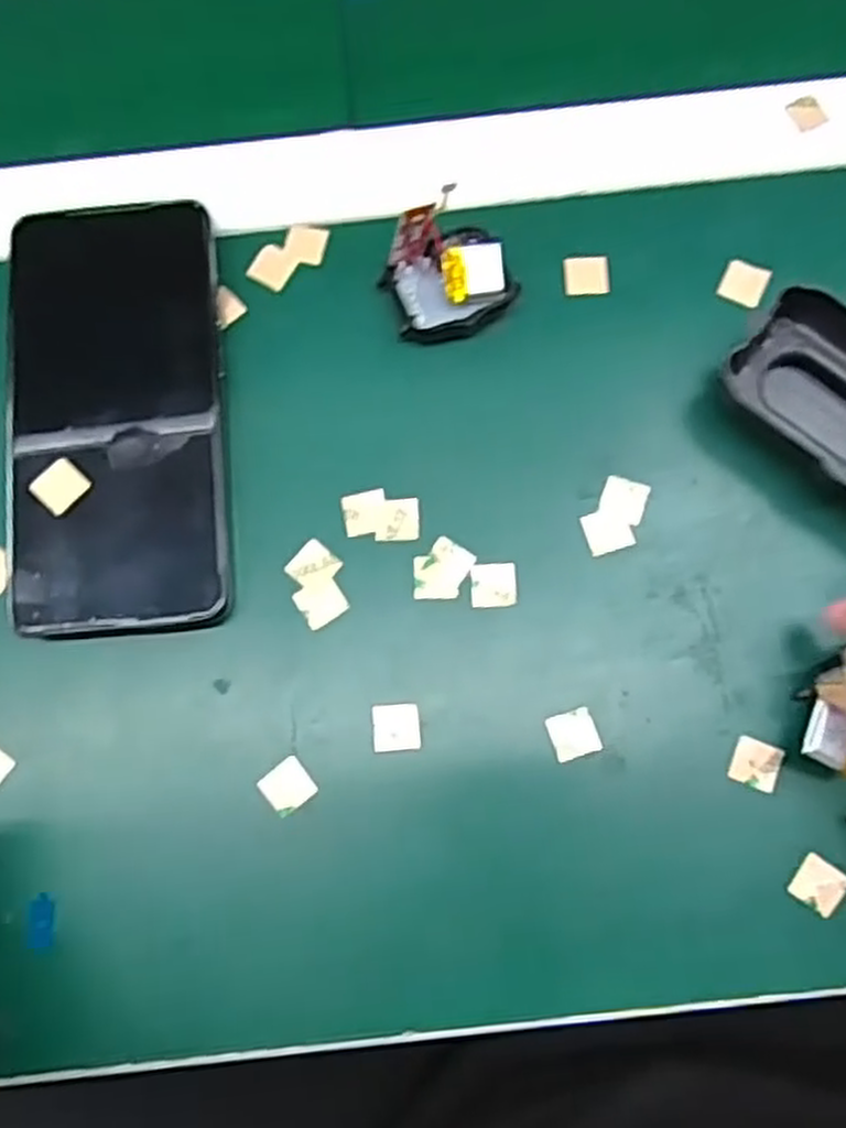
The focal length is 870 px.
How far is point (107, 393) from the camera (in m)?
0.317
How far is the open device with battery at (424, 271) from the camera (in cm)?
32.2
